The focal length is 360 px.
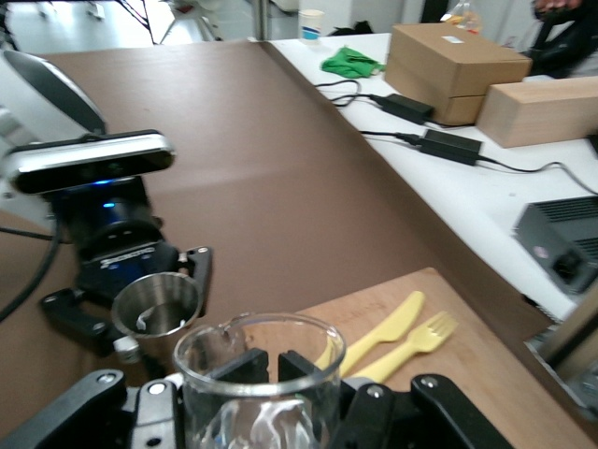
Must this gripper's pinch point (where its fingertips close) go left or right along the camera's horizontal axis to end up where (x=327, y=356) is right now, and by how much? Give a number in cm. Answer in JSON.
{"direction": "right", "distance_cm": 2.0}

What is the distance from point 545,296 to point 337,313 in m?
0.26

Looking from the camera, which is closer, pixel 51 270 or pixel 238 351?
pixel 238 351

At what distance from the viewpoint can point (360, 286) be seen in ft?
1.43

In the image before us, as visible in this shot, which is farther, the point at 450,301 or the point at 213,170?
the point at 213,170

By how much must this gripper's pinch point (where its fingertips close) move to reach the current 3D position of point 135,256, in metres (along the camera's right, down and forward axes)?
(-0.113, -0.037, 0.105)

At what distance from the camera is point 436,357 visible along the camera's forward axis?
353mm

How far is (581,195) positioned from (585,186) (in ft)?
0.10

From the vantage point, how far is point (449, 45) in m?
0.77

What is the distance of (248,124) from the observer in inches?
29.06

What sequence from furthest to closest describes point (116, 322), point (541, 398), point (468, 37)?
point (468, 37) → point (541, 398) → point (116, 322)

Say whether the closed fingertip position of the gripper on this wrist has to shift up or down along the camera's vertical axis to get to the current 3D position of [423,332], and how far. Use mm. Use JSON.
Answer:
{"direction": "down", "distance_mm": 48}

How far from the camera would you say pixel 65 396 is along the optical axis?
0.09 m

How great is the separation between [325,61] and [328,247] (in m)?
0.72

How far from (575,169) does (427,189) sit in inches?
11.84

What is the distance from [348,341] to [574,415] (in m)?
0.21

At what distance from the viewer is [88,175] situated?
24.0cm

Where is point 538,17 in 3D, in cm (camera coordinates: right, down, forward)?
(66.0, -58.1, 99.8)

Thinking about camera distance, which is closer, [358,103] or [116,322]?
[116,322]

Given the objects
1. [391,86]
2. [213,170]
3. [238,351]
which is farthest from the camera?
[391,86]

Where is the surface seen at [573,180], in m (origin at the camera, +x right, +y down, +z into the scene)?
(0.478, -0.081, 0.630)

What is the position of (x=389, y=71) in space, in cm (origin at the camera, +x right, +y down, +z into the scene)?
(22.5, -39.6, 92.4)

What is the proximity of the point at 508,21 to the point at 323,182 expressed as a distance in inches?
85.21

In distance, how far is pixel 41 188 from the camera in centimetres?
23.0

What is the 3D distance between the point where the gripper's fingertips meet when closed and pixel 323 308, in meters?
0.23

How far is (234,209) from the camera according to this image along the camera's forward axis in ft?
1.76

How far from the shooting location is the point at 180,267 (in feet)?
0.97
